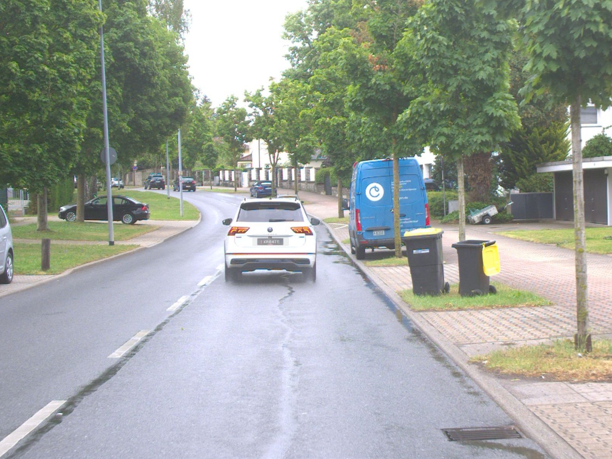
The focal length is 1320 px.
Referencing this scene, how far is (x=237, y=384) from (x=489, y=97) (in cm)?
1029

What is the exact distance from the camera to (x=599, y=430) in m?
8.86

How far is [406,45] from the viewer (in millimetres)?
32057

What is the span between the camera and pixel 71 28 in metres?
40.3

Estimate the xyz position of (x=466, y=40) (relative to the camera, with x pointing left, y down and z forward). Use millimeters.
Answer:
(-2492, -2921, 20443)

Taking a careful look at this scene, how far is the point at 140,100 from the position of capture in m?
52.3

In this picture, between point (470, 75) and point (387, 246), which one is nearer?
point (470, 75)

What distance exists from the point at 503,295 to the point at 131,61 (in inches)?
1277

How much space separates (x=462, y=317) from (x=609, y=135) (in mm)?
59495

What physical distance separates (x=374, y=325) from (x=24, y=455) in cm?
937

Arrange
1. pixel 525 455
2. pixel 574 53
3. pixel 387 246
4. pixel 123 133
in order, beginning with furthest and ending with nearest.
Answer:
pixel 123 133, pixel 387 246, pixel 574 53, pixel 525 455

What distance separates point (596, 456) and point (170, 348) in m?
7.25

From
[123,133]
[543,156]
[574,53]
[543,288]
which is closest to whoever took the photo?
[574,53]

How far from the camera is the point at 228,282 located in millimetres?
25613

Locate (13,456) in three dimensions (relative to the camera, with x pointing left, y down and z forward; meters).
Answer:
(1.80, 1.39, 8.11)

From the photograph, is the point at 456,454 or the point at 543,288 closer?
the point at 456,454

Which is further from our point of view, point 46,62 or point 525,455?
point 46,62

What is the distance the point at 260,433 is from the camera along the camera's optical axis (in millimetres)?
8775

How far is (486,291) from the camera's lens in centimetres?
1988

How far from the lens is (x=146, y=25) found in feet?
164

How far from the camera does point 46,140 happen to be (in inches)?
1624

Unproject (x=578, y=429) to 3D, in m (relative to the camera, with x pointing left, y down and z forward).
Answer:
(-1.84, 1.34, 8.88)

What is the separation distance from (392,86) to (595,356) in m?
19.5
